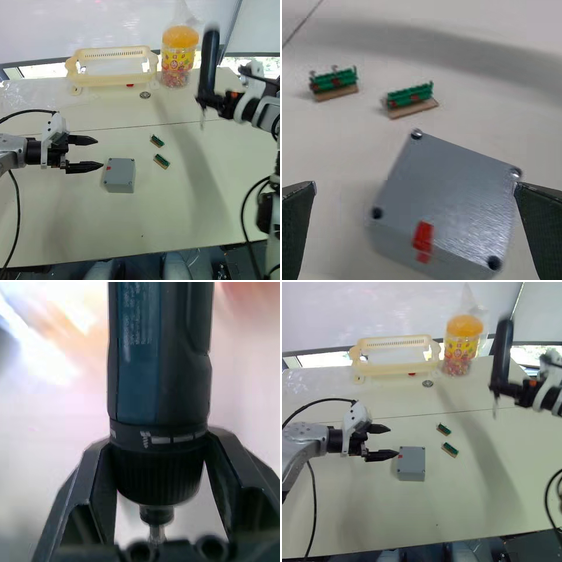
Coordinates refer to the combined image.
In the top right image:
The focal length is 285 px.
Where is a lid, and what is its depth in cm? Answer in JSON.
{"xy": [449, 198], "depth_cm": 14.5}
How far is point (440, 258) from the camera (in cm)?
13.8
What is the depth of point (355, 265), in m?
0.163
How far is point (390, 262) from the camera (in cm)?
16.6
